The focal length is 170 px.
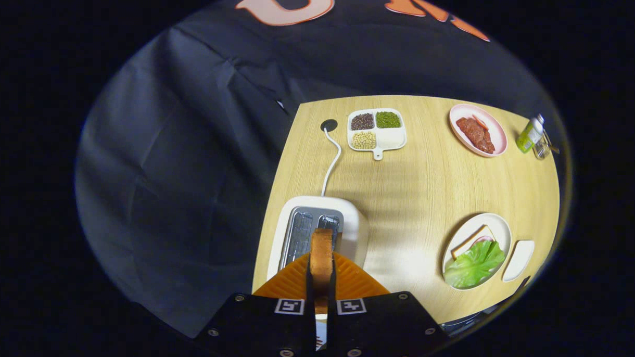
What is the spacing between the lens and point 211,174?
0.634 meters

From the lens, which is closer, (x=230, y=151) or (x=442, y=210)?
(x=442, y=210)

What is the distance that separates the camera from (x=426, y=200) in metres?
0.319

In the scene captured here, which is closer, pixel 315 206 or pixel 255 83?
pixel 315 206

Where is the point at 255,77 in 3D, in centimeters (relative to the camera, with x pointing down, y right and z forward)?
(-54.0, -29.1, 62.3)

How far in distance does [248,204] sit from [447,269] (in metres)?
0.846

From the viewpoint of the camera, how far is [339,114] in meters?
0.521

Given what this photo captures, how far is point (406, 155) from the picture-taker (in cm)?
37.9

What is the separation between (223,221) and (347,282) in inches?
28.44

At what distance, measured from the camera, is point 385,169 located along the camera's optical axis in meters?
0.387

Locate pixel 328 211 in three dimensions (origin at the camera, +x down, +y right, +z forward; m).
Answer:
(0.048, 0.014, 0.214)

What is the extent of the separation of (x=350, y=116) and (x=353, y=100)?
11.2cm

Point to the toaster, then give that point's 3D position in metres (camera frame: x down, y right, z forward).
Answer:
[355, 231], at (0.072, 0.045, 0.190)

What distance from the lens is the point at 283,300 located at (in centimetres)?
6.4

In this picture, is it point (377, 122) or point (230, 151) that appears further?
point (230, 151)

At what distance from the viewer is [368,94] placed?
0.629 metres

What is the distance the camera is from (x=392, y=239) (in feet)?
1.041

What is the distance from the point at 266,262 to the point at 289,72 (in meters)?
0.876
